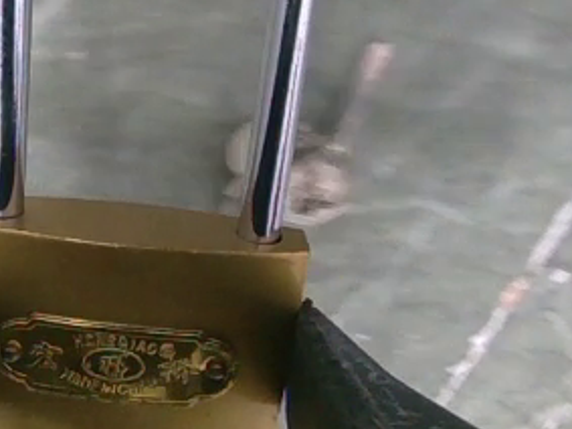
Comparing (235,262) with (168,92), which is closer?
(235,262)

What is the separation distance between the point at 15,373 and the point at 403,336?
4.75 inches

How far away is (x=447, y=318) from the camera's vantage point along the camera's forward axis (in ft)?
0.759

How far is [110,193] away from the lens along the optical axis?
19.3cm

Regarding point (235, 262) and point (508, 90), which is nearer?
point (235, 262)

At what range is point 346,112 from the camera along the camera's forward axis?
0.647 feet

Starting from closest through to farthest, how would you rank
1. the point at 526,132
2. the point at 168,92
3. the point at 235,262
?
the point at 235,262
the point at 168,92
the point at 526,132

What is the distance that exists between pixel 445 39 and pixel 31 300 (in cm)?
10.9

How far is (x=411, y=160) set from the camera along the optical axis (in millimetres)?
207

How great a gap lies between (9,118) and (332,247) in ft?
0.345

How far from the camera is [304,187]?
20.4 cm

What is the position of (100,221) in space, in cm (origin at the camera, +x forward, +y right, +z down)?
(13.4, -2.9, 0.1)

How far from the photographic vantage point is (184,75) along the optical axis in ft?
0.606

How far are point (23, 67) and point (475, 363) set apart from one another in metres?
0.159

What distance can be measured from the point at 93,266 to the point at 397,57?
93 millimetres

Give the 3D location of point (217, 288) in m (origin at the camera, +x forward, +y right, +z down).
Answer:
(0.134, -0.011, 0.011)

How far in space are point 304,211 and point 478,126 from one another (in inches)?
1.72

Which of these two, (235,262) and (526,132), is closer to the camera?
(235,262)

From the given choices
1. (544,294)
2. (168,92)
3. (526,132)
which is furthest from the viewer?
(544,294)

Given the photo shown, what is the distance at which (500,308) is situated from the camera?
0.233 m

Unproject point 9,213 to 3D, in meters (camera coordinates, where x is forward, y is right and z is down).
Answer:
(0.130, -0.043, 0.000)

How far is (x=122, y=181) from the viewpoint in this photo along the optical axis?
0.632 ft

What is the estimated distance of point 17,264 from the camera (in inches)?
5.04
